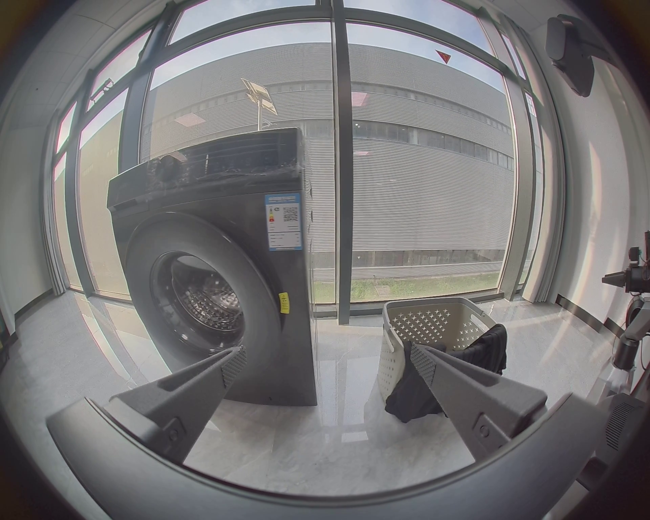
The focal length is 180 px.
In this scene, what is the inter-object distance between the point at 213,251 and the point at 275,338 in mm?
239

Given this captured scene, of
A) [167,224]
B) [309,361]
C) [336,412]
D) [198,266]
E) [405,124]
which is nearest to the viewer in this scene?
[167,224]

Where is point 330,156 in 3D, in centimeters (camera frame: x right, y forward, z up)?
(3.4, 86.0, 55.5)

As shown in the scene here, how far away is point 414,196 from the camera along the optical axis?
3.109 ft

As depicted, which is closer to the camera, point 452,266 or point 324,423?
point 324,423

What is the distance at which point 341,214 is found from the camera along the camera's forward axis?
81.8 cm

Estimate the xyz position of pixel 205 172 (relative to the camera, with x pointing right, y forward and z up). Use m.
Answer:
(-0.231, 0.279, 0.171)

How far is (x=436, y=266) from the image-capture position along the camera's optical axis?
3.585ft

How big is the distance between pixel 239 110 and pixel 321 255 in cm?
99.3

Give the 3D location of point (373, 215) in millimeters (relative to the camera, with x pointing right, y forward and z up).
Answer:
(280, 977, 259)

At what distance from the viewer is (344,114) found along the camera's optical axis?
66.8 cm

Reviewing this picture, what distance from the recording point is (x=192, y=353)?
1.437ft

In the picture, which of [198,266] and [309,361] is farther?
[309,361]

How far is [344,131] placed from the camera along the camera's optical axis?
2.283 ft

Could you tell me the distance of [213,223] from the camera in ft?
1.044

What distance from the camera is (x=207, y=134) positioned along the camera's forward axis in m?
0.788

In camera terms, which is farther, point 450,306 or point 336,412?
point 450,306

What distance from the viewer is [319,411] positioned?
51.9 cm

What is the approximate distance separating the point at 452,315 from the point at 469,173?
967 millimetres

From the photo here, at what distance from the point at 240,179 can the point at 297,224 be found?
138mm

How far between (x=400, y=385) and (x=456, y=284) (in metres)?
1.123

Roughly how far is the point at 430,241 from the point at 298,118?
3.543ft

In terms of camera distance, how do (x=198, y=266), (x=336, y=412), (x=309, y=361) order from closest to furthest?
(x=198, y=266), (x=309, y=361), (x=336, y=412)
